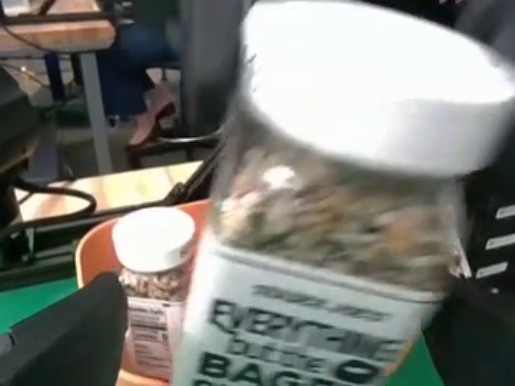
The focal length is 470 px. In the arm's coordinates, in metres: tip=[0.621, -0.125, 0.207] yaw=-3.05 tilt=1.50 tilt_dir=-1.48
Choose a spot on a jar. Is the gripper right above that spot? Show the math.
Jar: at (342, 239)
Where the gripper would land: (273, 295)
Error right in the image ≈ 0.011 m
Error up in the image ≈ -0.019 m, ignoring height (the point only appears above the landing spot because of the viewpoint)
Image right, in the arm's axes = (cos(yaw), sin(yaw)) = (cos(-3.05), sin(-3.05)) = (-0.996, -0.091)
Image up, in the arm's axes = (-sin(yaw), cos(yaw)) = (0.091, -0.996)
Move = error right · image right + error up · image up = 0.011 · (-0.996, -0.091) + (-0.019) · (0.091, -0.996) = (-0.013, 0.018) m
New position = tip + move = (0.621, -0.125) + (-0.013, 0.018) = (0.608, -0.107) m
Length of the move = √((-0.013)² + 0.018²) = 0.022 m
Lined up (within 0.02 m)? 0.022 ≥ 0.02, so no
